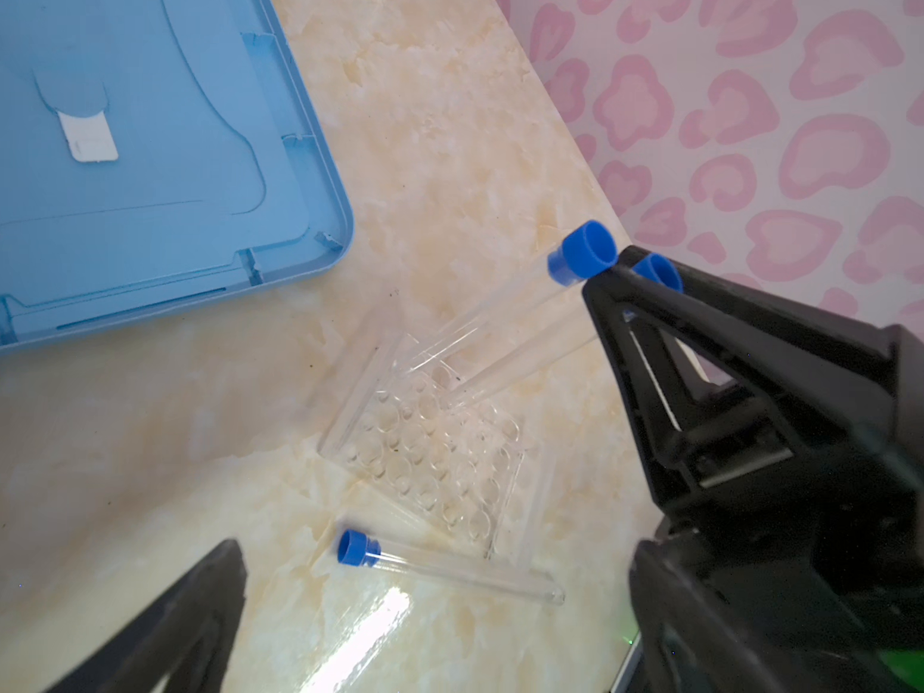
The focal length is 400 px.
**To be placed on the blue lid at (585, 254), does the test tube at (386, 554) have to go down or up in the frame?
A) up
B) down**
A

**Is the gripper positioned right of where the test tube is?
A) Yes
B) No**
A

**For the blue lid to end up at the test tube, does it shift right or left?
A) left
B) right**
A

